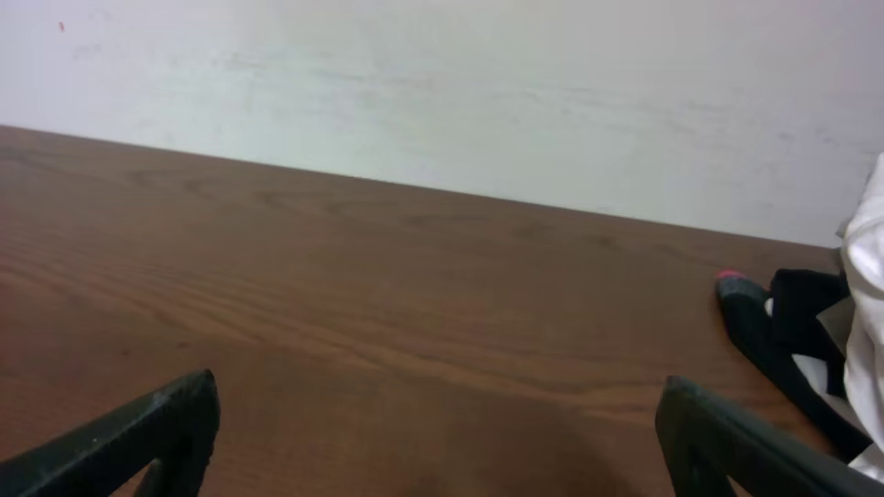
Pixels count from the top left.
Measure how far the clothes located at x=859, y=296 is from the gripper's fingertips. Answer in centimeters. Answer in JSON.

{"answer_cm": 30.5}

